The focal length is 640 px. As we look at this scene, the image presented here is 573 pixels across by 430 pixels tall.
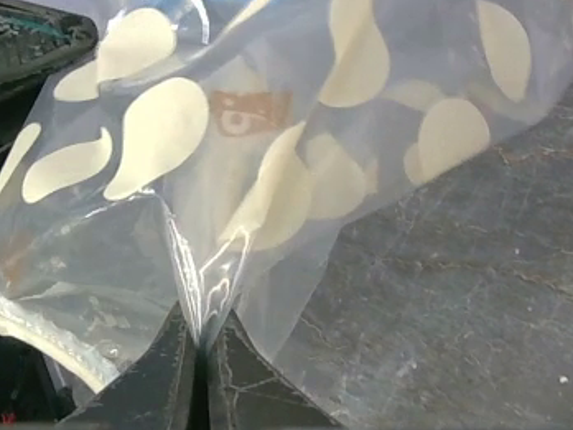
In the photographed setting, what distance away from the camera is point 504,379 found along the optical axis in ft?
0.921

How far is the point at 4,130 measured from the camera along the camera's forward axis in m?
0.246

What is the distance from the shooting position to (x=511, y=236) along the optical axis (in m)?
0.312

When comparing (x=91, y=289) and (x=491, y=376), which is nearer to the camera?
(x=91, y=289)

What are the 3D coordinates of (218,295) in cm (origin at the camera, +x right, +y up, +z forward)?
(-1.4, -1.6, 12.9)

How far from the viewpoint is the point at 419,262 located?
33.4 cm

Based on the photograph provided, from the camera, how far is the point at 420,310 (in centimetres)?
31.9

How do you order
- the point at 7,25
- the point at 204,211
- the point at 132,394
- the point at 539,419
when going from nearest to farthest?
the point at 132,394 → the point at 204,211 → the point at 7,25 → the point at 539,419

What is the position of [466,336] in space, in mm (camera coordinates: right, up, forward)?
(80, -55, 299)

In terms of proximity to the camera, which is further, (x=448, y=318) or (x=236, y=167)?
(x=448, y=318)

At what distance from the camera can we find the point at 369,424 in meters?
0.303

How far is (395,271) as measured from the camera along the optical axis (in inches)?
13.32

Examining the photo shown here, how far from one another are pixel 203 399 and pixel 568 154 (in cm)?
27.0

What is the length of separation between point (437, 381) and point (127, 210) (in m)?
0.199

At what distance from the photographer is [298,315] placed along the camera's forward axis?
0.355 m

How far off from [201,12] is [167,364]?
0.090m

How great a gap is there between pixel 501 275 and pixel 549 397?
0.195 feet

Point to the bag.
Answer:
[343,53]
